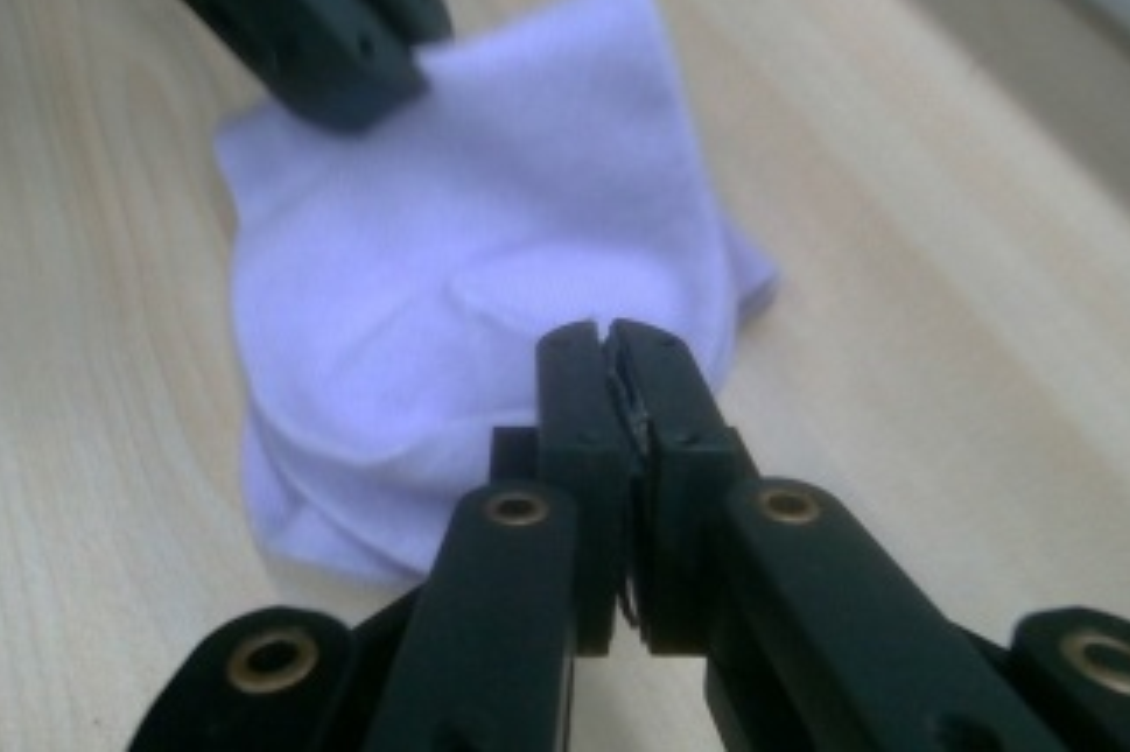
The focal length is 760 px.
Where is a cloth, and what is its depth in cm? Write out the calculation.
Location: (488, 222)
Edges: (246, 375), (716, 204)
Size in the image = √((716 - 246)² + (375 - 204)²) = 500 px
Actual size ≈ 7.4 cm
Depth = focal length × actual size / size in the image = 760 × 7.4 / 500 = 11.2 cm
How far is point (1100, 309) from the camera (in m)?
0.14
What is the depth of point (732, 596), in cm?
6.5
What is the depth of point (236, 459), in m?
0.14
